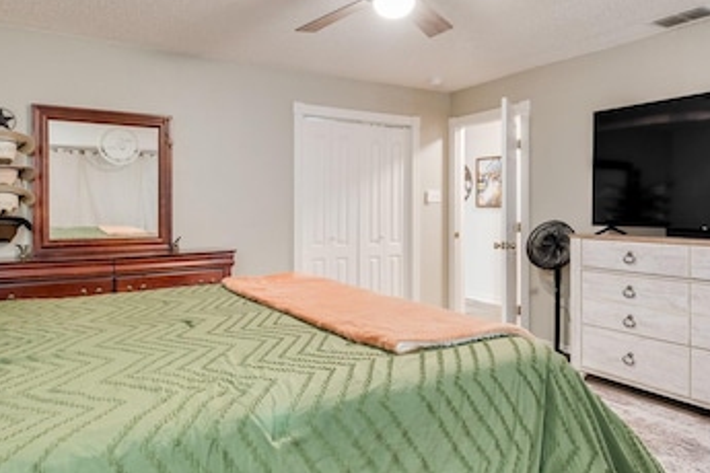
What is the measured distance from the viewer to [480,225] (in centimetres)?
662

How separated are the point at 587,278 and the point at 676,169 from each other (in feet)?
2.91

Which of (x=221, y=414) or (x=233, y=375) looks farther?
(x=233, y=375)

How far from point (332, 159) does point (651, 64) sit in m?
2.53

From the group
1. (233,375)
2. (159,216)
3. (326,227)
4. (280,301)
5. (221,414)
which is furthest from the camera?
(326,227)

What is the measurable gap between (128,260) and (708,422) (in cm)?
357

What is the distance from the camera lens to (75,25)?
3.25 metres

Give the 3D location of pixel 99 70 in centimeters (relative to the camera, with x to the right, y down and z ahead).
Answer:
(-180, -117, 357)

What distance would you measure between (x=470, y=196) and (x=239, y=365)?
5.62 metres

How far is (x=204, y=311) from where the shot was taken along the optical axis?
2.01 metres

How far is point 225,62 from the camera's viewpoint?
13.4 feet

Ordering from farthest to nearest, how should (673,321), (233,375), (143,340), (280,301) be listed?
(673,321)
(280,301)
(143,340)
(233,375)

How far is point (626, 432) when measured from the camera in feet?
5.07

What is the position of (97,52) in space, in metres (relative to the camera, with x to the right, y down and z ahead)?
(-1.81, -1.29, 3.56)

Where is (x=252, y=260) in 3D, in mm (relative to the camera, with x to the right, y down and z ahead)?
(-845, 181, 4267)

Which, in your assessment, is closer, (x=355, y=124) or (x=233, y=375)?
(x=233, y=375)

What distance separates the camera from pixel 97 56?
11.7 feet

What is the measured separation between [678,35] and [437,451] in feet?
11.4

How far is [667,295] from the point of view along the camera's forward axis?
10.7 ft

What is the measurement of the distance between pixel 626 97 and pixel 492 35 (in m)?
1.11

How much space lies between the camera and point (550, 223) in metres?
4.24

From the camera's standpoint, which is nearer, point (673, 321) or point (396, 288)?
point (673, 321)

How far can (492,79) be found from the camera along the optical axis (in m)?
4.76
